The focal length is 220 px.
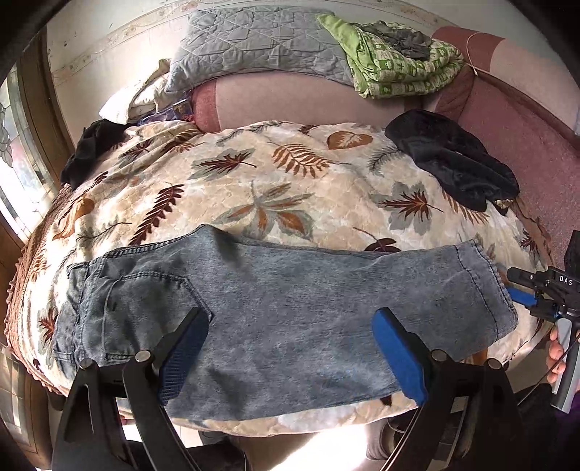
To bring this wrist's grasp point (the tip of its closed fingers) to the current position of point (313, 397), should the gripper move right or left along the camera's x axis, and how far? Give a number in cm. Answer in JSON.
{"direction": "right", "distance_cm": 2.2}

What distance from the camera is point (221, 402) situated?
166mm

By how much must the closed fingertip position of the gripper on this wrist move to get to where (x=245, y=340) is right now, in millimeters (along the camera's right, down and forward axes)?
(-45, 59, 83)

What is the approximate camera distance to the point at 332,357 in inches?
7.65

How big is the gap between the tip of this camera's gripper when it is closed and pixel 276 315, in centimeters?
10.3

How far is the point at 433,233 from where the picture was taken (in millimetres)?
314

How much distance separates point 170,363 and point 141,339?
17.1 cm

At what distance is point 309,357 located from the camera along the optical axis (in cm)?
19.8

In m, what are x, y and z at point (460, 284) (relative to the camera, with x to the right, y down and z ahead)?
(0.223, 0.046, 0.225)

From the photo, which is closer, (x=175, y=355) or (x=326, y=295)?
(x=175, y=355)

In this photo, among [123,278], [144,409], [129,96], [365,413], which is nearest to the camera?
[144,409]

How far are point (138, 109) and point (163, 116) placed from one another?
111 millimetres

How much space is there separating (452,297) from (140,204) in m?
0.546

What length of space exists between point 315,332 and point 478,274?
24.7 cm

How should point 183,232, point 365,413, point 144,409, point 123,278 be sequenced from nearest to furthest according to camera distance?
point 144,409, point 365,413, point 123,278, point 183,232

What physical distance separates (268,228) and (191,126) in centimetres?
55.0

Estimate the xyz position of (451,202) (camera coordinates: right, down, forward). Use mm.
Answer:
(344, -99, 374)

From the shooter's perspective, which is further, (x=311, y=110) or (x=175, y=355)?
(x=311, y=110)

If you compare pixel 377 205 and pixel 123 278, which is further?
pixel 377 205

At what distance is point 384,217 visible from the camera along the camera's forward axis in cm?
33.9

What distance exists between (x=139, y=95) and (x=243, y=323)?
0.811m

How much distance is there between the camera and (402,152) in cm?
48.6

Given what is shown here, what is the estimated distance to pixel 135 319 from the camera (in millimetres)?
190

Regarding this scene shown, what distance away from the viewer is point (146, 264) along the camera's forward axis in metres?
0.245

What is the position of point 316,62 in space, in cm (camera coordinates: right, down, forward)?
(8.1, -55.4, 48.5)

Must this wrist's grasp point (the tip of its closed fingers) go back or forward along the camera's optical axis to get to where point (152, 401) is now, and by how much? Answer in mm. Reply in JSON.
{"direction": "back", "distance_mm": 84}

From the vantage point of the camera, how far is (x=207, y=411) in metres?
0.158
